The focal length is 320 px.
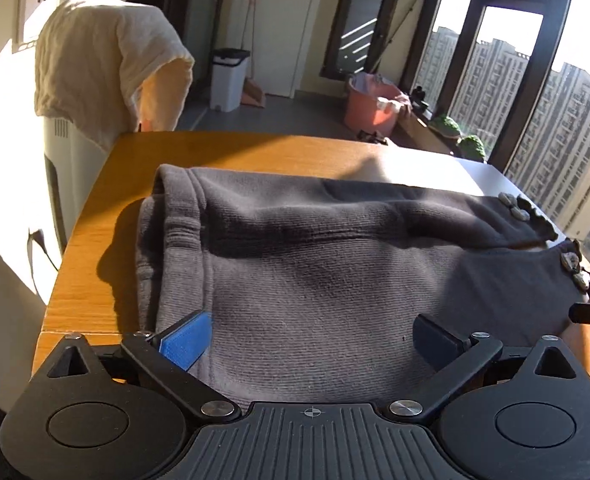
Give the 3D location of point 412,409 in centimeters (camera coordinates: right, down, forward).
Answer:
(2.5, 3.7, 5.9)

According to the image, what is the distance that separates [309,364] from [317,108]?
234.4cm

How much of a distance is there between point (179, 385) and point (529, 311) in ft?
0.884

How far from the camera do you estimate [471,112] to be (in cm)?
155.6

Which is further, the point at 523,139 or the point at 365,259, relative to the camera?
the point at 523,139

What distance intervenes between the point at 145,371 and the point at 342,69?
265.2cm

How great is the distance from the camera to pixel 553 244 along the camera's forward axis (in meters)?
0.314

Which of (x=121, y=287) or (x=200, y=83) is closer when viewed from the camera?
(x=121, y=287)

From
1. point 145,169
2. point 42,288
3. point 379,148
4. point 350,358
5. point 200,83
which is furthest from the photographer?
point 200,83

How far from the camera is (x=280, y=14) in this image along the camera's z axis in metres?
1.919

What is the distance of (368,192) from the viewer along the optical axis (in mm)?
275

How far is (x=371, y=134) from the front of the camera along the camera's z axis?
5.904 feet

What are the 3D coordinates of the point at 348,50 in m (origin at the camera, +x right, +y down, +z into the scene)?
(0.406, -1.501, 2.184)

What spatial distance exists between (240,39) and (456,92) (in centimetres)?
156.3

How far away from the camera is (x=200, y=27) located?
182.2 cm

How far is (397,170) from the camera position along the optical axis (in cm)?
37.6

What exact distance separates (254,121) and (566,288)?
187.3 centimetres

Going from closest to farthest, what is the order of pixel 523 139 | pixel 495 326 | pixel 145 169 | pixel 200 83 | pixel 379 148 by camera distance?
pixel 495 326
pixel 145 169
pixel 379 148
pixel 523 139
pixel 200 83

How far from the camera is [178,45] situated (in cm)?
27.7

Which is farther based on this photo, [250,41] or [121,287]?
[250,41]

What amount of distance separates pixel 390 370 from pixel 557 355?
0.325ft

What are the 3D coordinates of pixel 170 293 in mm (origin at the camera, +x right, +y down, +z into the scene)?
(-67, 28, 159)

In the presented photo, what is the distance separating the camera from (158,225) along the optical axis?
0.199 m
